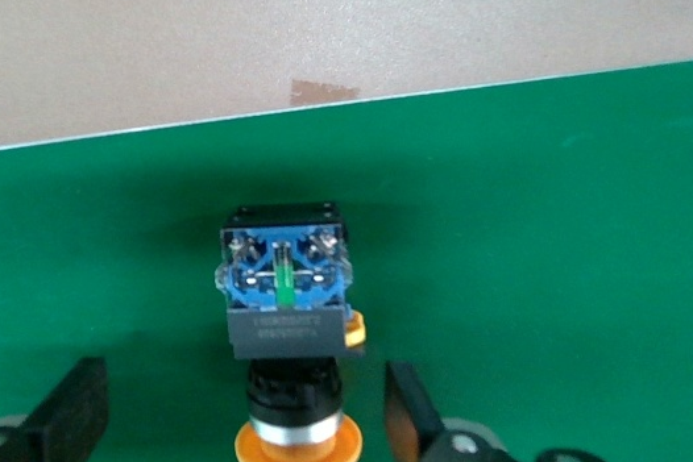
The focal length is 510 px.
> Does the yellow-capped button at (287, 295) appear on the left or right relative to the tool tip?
Right
